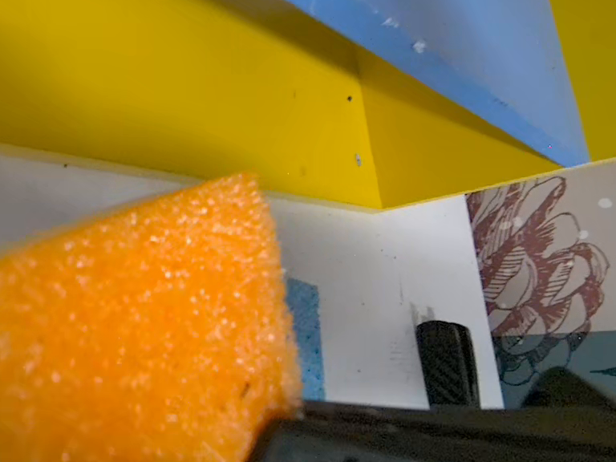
The 3D distance between the spot at (595, 367) and the spot at (508, 156) comes to 37.5 cm.
A string stretched from the spot at (32, 140) to the spot at (532, 343) would measure 67.8 cm.
The distance between the lens and the spot at (595, 367) is 72.6 cm.
The spot at (282, 108) sits 37.9 cm from the camera.
The spot at (265, 330) has a depth from the camera of 11.0 cm.
Depth-wise, of the spot at (532, 343) and the spot at (32, 140), the nearer is the spot at (32, 140).
